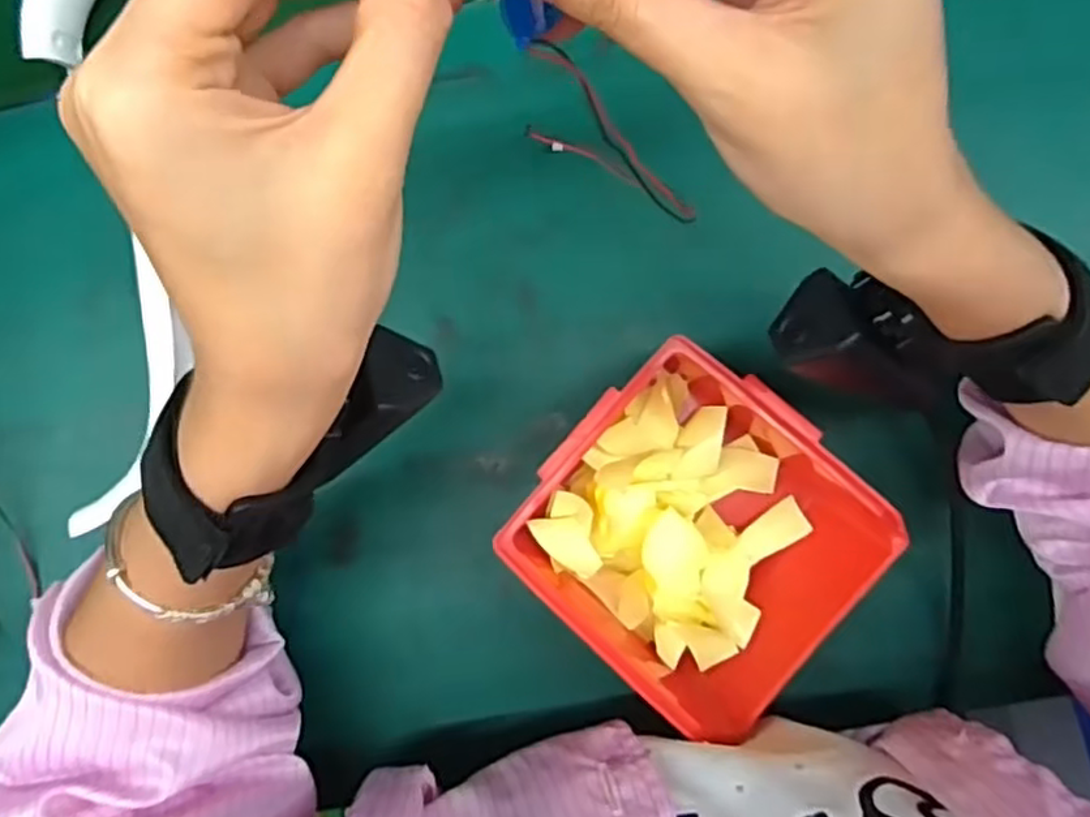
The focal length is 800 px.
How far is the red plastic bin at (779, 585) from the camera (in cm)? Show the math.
Edges: (573, 430), (822, 644)
Physical size ≈ 14.6 cm
Size in the image = √((822 − 573)² + (644 − 430)²) = 328 px
Distance from the camera = focal length × physical size ÷ size in the image = 800 × 14.6 ÷ 328 = 35.6 cm
